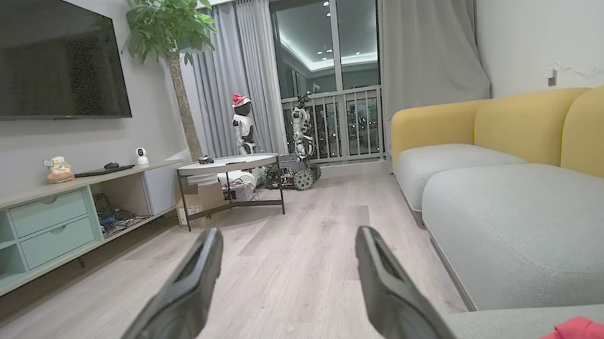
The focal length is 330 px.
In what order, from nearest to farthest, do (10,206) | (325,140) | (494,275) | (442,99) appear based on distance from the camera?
(494,275)
(10,206)
(442,99)
(325,140)

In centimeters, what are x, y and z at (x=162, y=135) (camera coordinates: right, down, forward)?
(-124.0, -30.1, 291.4)

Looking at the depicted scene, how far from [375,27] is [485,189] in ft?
9.946

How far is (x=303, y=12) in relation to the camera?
384.5cm

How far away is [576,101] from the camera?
1460 millimetres

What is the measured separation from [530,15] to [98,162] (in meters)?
3.105

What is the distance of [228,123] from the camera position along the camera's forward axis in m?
3.722

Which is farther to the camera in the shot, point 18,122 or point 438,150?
point 438,150

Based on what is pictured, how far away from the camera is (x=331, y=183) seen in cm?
342.0

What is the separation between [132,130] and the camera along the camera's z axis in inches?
100.50

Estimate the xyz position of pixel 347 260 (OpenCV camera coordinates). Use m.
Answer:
(0.213, 0.432, 1.563)

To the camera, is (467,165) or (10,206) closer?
(10,206)

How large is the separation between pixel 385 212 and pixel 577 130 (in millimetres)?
1090

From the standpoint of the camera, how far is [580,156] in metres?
1.386

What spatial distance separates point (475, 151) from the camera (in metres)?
2.057

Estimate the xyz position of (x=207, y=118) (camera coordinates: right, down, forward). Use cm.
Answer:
(-106.8, -57.0, 373.4)

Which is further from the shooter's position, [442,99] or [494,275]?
[442,99]

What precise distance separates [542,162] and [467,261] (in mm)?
984

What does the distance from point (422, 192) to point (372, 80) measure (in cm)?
230.7

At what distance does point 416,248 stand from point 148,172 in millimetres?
1704

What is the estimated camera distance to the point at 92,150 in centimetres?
216.8

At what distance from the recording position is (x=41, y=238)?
144.8 cm

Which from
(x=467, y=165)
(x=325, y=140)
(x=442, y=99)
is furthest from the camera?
(x=325, y=140)
